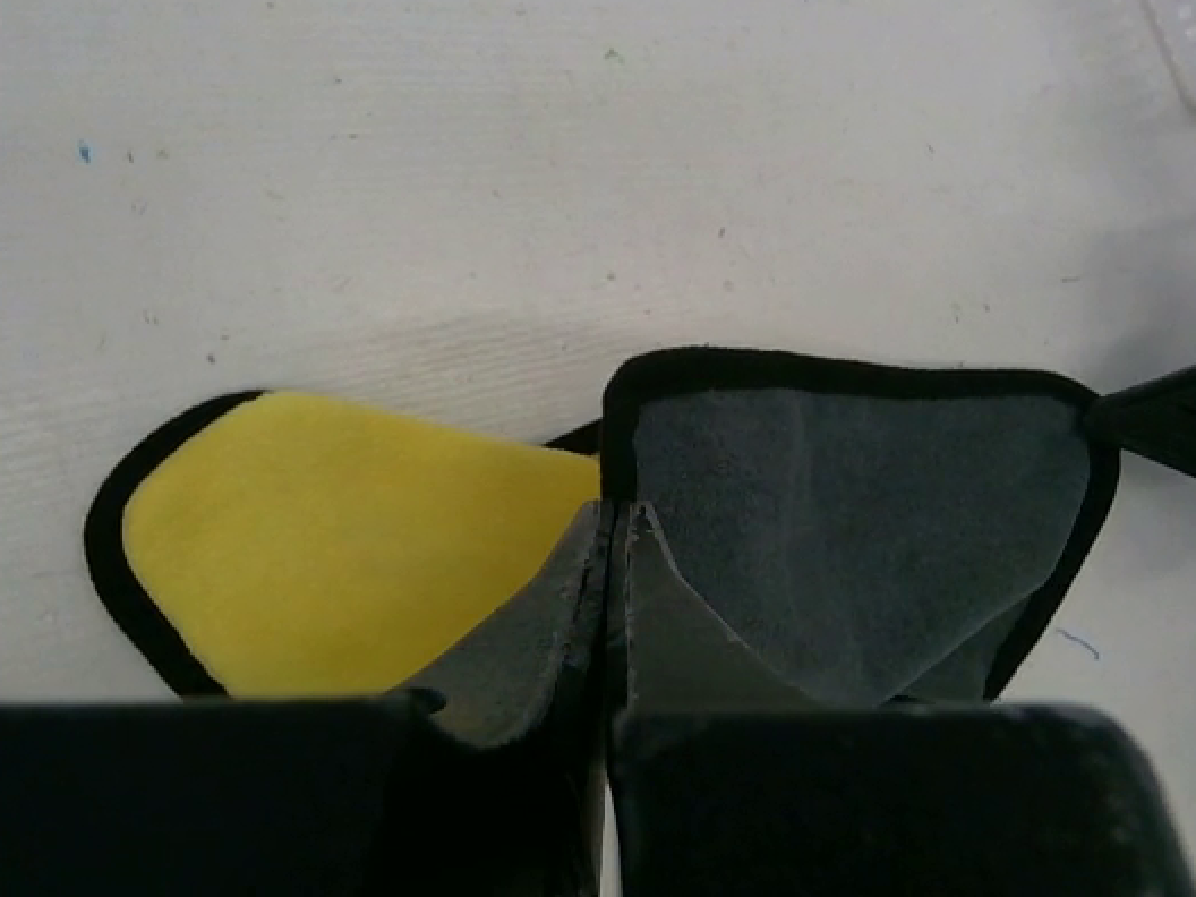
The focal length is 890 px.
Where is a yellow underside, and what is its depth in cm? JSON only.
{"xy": [320, 542], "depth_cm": 22.8}
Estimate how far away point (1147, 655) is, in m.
0.346
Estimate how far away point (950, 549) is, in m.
0.303
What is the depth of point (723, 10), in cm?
31.8
